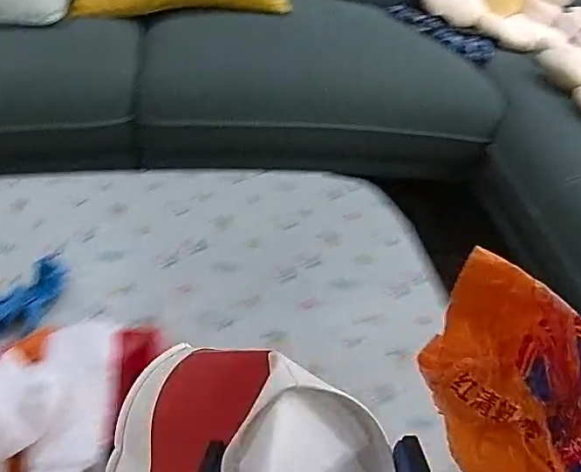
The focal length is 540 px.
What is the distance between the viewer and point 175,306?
0.401 m

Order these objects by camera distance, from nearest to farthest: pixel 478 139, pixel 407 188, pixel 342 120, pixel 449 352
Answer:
1. pixel 449 352
2. pixel 342 120
3. pixel 478 139
4. pixel 407 188

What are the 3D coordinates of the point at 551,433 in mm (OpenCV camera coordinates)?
(105, 76, 186)

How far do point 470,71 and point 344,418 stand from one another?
3.535 feet

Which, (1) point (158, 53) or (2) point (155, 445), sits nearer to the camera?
(2) point (155, 445)

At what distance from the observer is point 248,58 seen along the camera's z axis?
896 millimetres

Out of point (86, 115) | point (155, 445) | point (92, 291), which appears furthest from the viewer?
point (86, 115)

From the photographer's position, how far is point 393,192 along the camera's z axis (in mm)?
1357

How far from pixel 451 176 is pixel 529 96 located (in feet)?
0.810

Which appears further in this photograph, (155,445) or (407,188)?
(407,188)

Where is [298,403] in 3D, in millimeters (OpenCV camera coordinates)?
(2, 39, 121)

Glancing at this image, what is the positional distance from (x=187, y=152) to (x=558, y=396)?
2.666 ft

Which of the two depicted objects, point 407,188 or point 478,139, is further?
point 407,188

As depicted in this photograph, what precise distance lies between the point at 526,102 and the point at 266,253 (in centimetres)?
79.6

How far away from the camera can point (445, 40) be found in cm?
112.1

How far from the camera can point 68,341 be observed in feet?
0.963

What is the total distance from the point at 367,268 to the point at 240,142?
1.698ft

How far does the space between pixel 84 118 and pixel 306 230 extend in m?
0.524

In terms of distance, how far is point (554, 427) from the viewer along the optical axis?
18.6 cm

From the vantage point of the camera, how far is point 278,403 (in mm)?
119

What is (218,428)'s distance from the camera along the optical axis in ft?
0.442

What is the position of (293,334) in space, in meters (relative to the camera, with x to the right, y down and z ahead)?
(0.002, 0.074, 0.399)

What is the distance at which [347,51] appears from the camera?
967 millimetres
